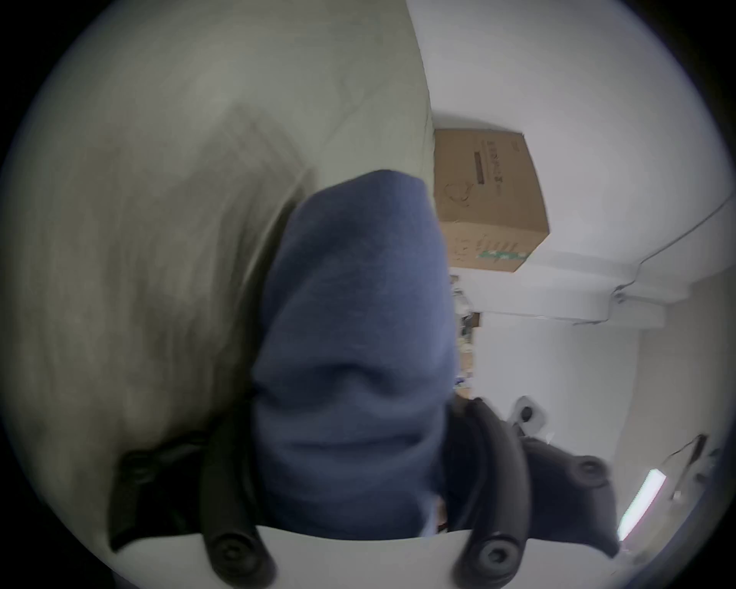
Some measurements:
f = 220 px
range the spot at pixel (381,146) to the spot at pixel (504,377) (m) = 3.3
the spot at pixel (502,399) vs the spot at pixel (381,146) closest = spot at pixel (381,146)
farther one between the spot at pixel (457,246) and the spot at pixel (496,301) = spot at pixel (496,301)
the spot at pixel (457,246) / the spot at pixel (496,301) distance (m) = 2.3
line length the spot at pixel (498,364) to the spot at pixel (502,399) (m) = 0.5
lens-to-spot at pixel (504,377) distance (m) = 2.6
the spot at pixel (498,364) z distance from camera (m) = 2.6
